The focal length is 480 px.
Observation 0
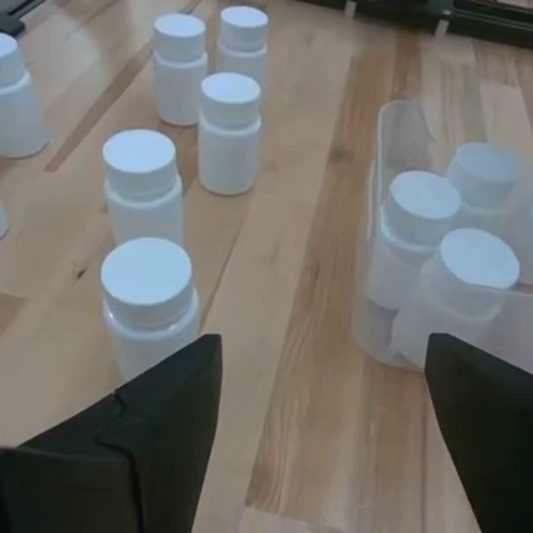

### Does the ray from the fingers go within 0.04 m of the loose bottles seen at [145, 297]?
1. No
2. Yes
1

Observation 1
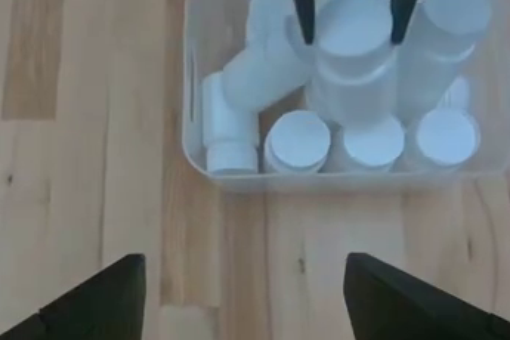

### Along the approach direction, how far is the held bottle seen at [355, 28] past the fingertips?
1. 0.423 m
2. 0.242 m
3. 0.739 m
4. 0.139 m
4

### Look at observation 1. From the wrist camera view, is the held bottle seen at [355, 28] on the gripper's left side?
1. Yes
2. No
2

